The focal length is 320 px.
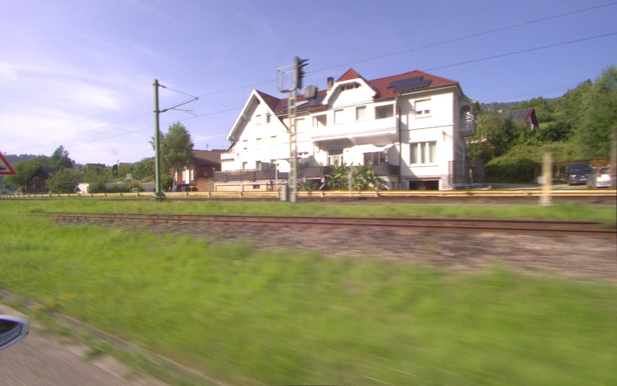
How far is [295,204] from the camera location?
524 inches

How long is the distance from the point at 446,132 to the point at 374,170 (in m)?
6.77

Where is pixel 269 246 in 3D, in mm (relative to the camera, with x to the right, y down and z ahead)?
(-834, 965, 6677)

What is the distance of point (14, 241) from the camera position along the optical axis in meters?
8.70

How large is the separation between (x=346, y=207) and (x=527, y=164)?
33.4m

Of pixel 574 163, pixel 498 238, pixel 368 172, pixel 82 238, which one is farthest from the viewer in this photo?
pixel 574 163

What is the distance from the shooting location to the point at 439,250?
537 centimetres

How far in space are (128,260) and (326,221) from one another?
5.06 metres

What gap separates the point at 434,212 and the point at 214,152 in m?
57.0

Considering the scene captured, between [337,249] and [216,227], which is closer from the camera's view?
[337,249]

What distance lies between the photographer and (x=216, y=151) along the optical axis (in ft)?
206

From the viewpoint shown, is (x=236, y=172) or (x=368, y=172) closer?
(x=368, y=172)

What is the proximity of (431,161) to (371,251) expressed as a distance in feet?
80.2

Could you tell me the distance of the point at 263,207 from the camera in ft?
43.4

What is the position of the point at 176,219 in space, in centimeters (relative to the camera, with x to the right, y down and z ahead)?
(-437, 65, 1045)

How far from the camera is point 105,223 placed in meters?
11.0

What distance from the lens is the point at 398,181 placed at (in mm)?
28813

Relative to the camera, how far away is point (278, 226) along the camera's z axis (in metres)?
7.98

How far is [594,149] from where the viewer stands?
3169 centimetres

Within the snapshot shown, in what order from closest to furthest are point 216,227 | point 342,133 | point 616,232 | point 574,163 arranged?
point 616,232
point 216,227
point 342,133
point 574,163

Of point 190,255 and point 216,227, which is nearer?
point 190,255

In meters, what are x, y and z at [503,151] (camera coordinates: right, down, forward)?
(24.87, -5.87, 40.38)

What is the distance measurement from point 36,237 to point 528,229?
13.4 metres
